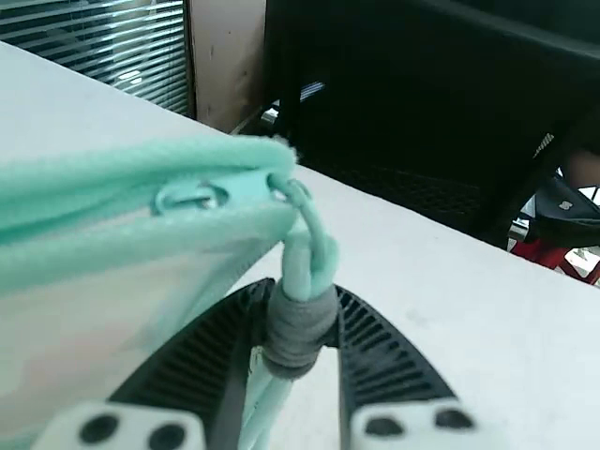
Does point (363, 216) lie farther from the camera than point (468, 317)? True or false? True.
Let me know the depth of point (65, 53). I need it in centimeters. About 84.9 centimeters.
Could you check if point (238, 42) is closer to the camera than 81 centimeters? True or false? False.
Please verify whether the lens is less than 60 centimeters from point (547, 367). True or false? True.
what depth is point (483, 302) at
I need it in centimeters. I'd estimate 37.3 centimeters.
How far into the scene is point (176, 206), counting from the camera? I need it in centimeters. 10.5 centimeters or so.
